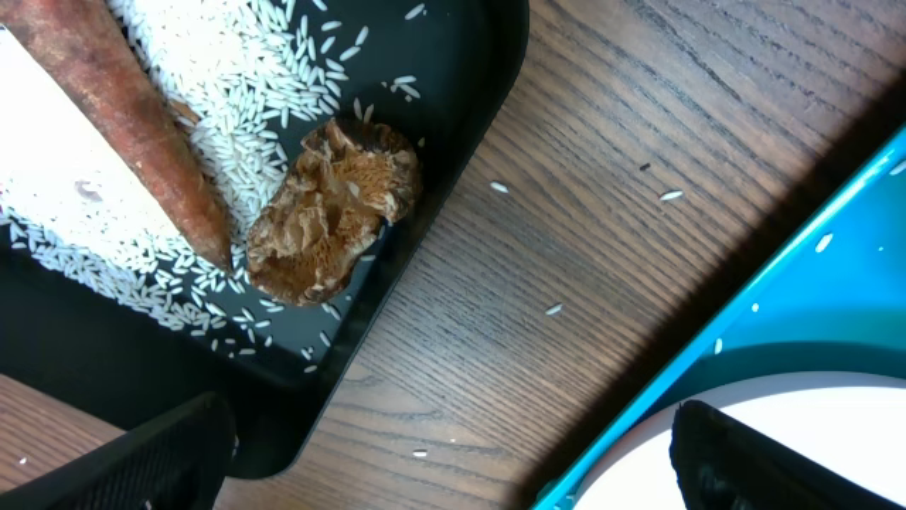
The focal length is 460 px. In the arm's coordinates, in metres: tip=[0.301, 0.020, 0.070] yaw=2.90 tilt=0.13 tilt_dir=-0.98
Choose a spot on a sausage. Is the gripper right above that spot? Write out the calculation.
Sausage: pixel (149, 128)
Where the gripper would land: (472, 271)
Gap right in the picture ≈ -0.102 m
Gap up in the picture ≈ 0.051 m
Picture right, in the arm's axes = (cos(yaw), sin(yaw)) = (cos(2.90), sin(2.90)) = (-0.971, 0.239)
Picture up, in the arm's axes = (-sin(yaw), cos(yaw)) = (-0.239, -0.971)
Move = gap right · picture right + gap up · picture up = -0.102 · (-0.971, 0.239) + 0.051 · (-0.239, -0.971) = (0.087, -0.074) m
Goal = tip + move = (0.301, 0.020) + (0.087, -0.074) = (0.388, -0.054) m
Length of the move = √(0.087² + (-0.074)²) = 0.114 m
Lined up (within 0.02 m)? 0.114 ≥ 0.02, so no
